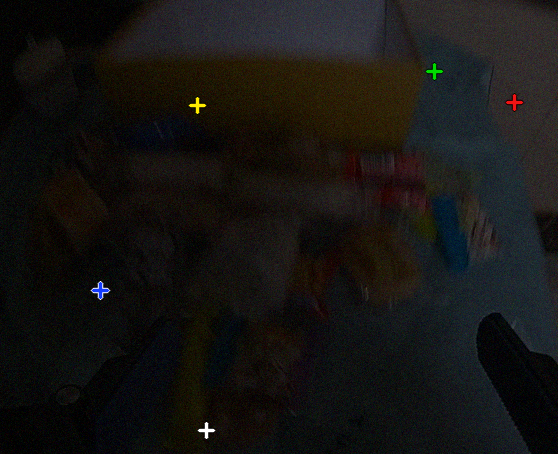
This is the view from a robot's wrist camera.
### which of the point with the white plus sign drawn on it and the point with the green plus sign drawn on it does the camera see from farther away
It would be the point with the green plus sign drawn on it.

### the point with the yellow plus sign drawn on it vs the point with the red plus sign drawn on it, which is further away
The point with the red plus sign drawn on it is further away.

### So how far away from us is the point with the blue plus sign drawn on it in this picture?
11.8 inches, roughly.

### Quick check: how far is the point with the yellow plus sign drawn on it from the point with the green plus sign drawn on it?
Estimated: 13.4 inches.

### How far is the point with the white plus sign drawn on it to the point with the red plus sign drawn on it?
Approximately 30.2 inches.

